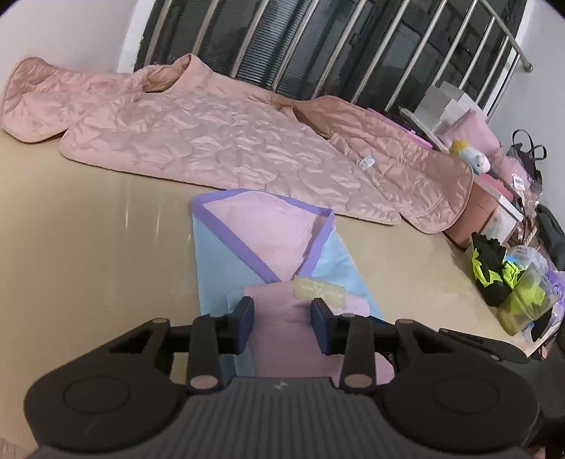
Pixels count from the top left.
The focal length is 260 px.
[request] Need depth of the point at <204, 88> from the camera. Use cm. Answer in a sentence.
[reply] The camera is 59.8 cm from the point at <204, 88>.
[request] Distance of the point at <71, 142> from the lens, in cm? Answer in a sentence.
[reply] I'd say 22.5 cm.
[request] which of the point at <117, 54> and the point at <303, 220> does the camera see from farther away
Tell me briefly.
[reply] Farther: the point at <117, 54>
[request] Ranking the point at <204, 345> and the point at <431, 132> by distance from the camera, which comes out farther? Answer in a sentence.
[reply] The point at <431, 132> is the farther one.
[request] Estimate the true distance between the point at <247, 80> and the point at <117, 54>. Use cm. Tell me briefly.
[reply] Around 45.1 cm, point to point.
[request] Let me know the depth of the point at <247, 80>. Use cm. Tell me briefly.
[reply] Approximately 71.1 cm.
